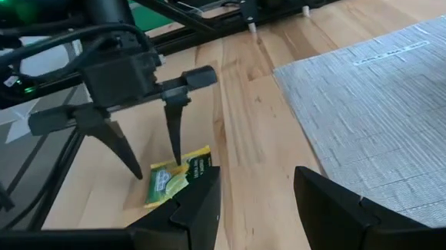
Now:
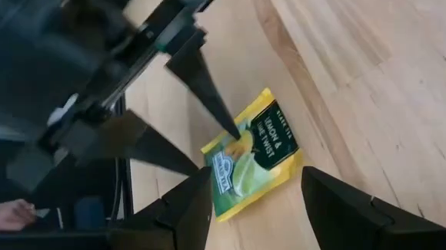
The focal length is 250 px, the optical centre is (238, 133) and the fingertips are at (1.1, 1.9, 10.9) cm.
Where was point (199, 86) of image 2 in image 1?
[174, 125]
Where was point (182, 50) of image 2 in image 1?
[174, 103]
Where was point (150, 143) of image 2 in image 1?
[123, 145]
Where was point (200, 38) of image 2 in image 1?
[185, 102]
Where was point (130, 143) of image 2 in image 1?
[114, 137]
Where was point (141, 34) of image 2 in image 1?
[159, 86]
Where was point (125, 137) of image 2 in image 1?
[112, 133]
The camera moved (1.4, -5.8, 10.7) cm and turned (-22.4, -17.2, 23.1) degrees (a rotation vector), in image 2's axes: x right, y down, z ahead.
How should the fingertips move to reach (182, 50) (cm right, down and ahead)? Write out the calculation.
In image 1: (174, 103)
Lens distortion: small
Without the rotation = (174, 103) rotated by (22.4, 17.2, -23.1) degrees = (219, 15)
Shift in x = 219 − 182 = 37 px
Pixels from centre = 219 − 238 = -19 px
Depth = (focal length × move right − pixels from centre × move ahead) ÷ shift = (250 × 1.4 − (-19) × 10.7) ÷ 37 = (350 − (-203.3)) ÷ 37 = 553.3 ÷ 37 = 15.0 cm
Right of the camera = (x − centre x) × depth ÷ focal length = (182 − 238) × 15.0 ÷ 250 = -3.4 cm
Down from the camera = (y − centre y) × depth ÷ focal length = (50 − 133) × 15.0 ÷ 250 = -5.0 cm
From the fingertips = (right, down, depth) − fingertips = (-3.4, -5.0, 15.0) − (1.1, 1.9, 10.9) = (-4.5, -6.9, 4.1) cm
Between the fingers? no
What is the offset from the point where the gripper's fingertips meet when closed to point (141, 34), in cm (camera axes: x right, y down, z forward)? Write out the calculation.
In image 1: (159, 86)
Lens distortion: small
Without the rotation = (159, 86) rotated by (22.4, 17.2, -23.1) degrees = (197, 5)
Shift in x = 197 − 141 = 56 px
Pixels from centre = 197 − 238 = -41 px
Depth = (focal length × move right − pixels from centre × move ahead) ÷ shift = (250 × 1.4 − (-41) × 10.7) ÷ 56 = (350 − (-438.7)) ÷ 56 = 788.7 ÷ 56 = 14.1 cm
Right of the camera = (x − centre x) × depth ÷ focal length = (141 − 238) × 14.1 ÷ 250 = -5.5 cm
Down from the camera = (y − centre y) × depth ÷ focal length = (34 − 133) × 14.1 ÷ 250 = -5.6 cm
From the fingertips = (right, down, depth) − fingertips = (-5.5, -5.6, 14.1) − (1.1, 1.9, 10.9) = (-6.6, -7.5, 3.2) cm
Between the fingers? no
